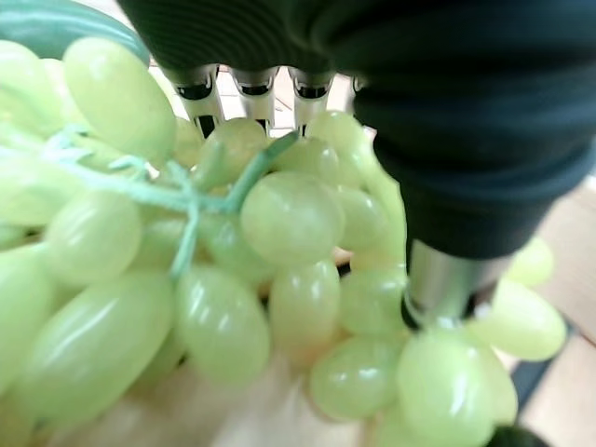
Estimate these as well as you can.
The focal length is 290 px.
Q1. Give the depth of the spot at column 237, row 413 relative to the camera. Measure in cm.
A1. It's 10.3cm away.

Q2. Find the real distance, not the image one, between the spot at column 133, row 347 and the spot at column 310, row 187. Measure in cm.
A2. It comes to 6.8cm.

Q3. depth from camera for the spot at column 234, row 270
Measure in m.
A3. The spot at column 234, row 270 sits about 0.098m away.

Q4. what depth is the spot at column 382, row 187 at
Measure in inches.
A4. About 4.5in.

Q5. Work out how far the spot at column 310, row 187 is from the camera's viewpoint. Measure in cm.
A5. I'd say 8.4cm.

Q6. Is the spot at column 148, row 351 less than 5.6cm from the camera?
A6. No

